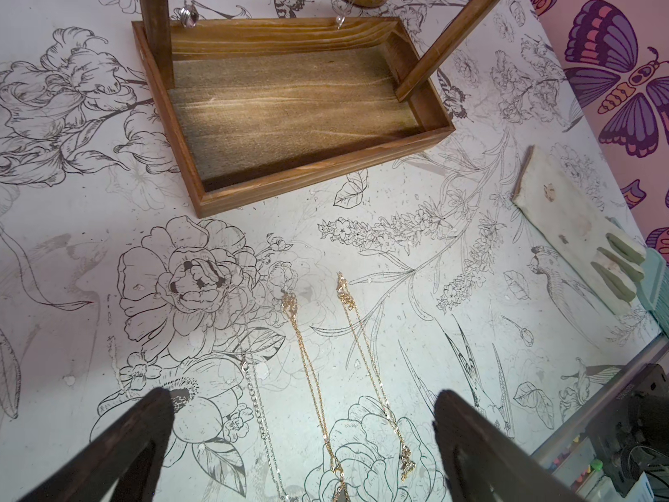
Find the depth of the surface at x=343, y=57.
34.4 cm
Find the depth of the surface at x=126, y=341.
18.8 cm
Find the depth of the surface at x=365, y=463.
24.7 cm
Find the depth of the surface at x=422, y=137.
31.7 cm
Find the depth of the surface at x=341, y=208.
29.5 cm
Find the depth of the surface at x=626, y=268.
48.3 cm
